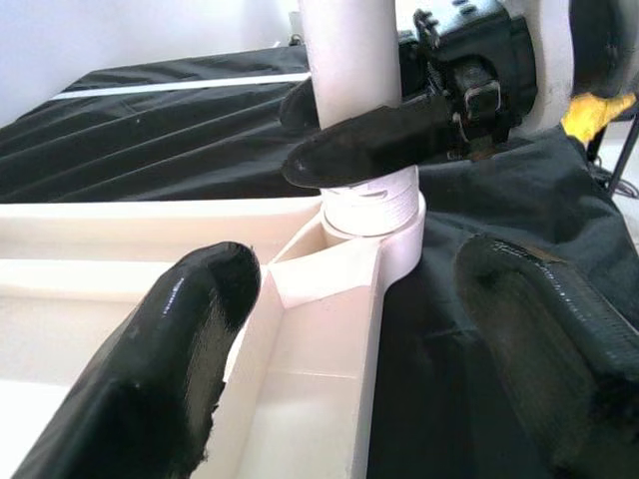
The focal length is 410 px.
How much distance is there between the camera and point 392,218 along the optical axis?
0.730 feet

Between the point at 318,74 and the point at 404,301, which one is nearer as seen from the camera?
the point at 318,74

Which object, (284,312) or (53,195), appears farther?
(53,195)

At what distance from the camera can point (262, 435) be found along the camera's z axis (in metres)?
0.186

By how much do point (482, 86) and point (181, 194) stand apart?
344 mm

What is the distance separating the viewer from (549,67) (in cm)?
13.9

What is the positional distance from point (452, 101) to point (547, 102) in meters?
0.033

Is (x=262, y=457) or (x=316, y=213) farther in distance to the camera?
(x=316, y=213)

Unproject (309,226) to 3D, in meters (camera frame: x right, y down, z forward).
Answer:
(-0.009, -0.008, 0.252)

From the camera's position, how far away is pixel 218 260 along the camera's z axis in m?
0.083

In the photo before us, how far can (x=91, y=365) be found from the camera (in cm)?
6.0

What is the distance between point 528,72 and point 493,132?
2.3 cm

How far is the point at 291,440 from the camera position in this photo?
18.0cm

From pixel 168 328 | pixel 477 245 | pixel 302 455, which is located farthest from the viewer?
pixel 302 455

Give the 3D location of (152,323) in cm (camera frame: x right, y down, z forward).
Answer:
(-2.7, 1.3, 6.3)

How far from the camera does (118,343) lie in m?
0.060

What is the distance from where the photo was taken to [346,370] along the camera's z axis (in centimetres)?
19.7

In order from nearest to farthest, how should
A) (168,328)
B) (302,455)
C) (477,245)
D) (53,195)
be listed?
(168,328) < (477,245) < (302,455) < (53,195)

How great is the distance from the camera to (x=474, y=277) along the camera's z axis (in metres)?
0.090

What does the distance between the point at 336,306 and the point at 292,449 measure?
0.078 metres

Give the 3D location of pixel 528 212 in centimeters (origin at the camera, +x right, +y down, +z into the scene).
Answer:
(15.0, -2.0, 29.7)

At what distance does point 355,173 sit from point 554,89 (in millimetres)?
77

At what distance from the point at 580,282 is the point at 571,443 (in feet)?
0.083
